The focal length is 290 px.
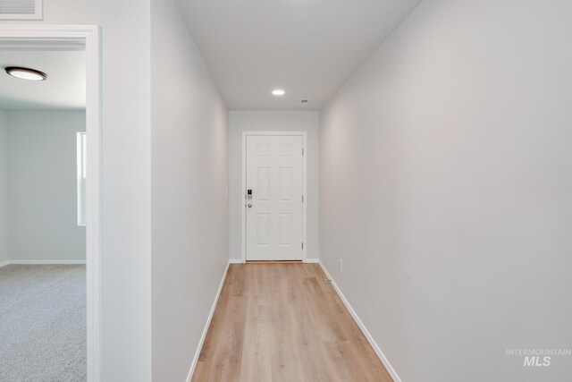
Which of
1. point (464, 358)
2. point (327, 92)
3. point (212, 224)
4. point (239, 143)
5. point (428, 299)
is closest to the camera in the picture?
point (464, 358)

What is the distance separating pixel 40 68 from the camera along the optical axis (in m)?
2.76

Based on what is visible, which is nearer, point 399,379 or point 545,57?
point 545,57

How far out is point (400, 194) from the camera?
6.24 ft

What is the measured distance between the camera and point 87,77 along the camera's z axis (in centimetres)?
129

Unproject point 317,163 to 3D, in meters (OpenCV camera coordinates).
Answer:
(0.50, -0.44, 4.57)

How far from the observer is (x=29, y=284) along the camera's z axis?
12.3 feet

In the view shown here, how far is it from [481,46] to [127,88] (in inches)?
60.6

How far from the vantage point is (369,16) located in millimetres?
1824

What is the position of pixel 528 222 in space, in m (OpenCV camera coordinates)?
(0.83, 0.11, 0.99)

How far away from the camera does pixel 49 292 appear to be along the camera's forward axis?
11.3ft

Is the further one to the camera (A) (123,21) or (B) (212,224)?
(B) (212,224)

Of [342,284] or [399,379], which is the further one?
[342,284]

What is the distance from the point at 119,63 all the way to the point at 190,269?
136 centimetres

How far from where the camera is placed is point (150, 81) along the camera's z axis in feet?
4.28

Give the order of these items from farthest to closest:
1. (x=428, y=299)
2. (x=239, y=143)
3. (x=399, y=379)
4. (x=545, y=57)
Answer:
(x=239, y=143)
(x=399, y=379)
(x=428, y=299)
(x=545, y=57)

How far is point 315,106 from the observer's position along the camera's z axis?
4289mm

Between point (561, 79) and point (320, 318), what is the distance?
8.28 feet

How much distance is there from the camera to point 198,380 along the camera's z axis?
6.34 ft

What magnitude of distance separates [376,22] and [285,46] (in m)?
0.71

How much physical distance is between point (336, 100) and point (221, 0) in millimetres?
2112

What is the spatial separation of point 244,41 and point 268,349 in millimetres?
2394

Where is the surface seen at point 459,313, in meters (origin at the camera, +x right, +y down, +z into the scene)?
(0.80, 0.57, 1.33)
